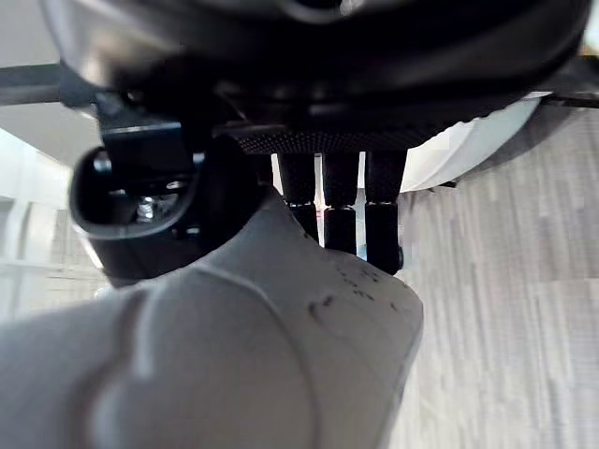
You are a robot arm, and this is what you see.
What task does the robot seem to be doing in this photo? It seems to be gripping and holding a smooth, pale grey object.
depth check: the spot at pixel x=284, y=393 vs the spot at pixel x=529, y=219, which is farther
Reply in plain English. Comparing the spot at pixel x=284, y=393 with the spot at pixel x=529, y=219, the object at greater depth is the spot at pixel x=529, y=219.
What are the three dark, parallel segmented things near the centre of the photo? Black robotic fingers
From the camera's point of view, is the spot at pixel x=537, y=383 more than 30 cm away? Reply YES or NO. YES.
How far from the camera would you say the point at x=262, y=354 is? Roughly is fine. Reply in plain English. From the viewpoint of this photo, the point at x=262, y=354 is 5 cm away.
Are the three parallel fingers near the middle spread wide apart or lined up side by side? Lined up side by side
